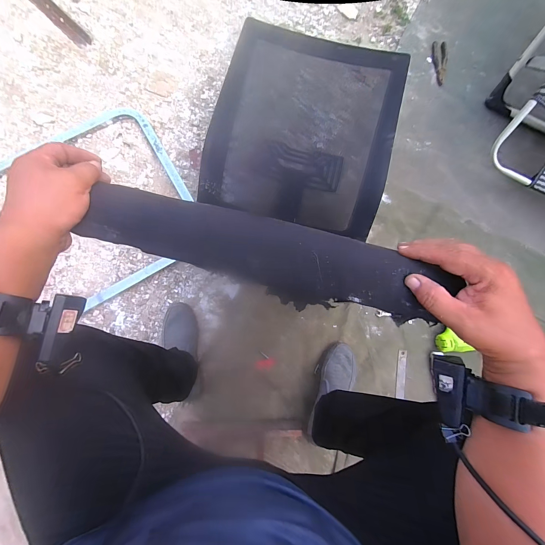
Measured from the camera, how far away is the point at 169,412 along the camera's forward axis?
748 mm

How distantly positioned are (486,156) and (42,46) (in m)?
1.467

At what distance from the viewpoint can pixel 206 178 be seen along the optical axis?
0.701 metres

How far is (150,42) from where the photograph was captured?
931 mm

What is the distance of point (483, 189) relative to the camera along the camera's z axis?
31.84 inches

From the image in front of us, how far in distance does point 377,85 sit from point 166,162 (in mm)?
748

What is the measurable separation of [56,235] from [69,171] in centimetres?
6.8

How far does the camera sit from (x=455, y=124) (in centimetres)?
85.8

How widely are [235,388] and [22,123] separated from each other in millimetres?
1065

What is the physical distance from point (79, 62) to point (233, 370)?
1108 mm

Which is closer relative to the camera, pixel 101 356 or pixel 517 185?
pixel 101 356

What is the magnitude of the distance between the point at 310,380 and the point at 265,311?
22.3 cm

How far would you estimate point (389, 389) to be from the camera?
0.740 metres

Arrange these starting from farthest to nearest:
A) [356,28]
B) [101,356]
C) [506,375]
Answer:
1. [356,28]
2. [101,356]
3. [506,375]

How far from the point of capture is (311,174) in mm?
765

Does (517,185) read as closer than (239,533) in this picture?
No

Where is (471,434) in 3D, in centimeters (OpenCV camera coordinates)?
(20.8, 16.9, 28.4)

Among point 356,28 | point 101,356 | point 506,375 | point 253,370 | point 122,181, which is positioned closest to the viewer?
point 506,375

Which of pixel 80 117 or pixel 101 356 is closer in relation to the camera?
pixel 101 356

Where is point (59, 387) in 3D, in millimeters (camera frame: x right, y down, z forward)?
(-260, 141, 332)

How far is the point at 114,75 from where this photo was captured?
0.901m

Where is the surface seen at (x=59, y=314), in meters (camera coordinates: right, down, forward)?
(-0.224, 0.044, 0.286)

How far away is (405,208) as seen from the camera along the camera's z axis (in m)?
0.820
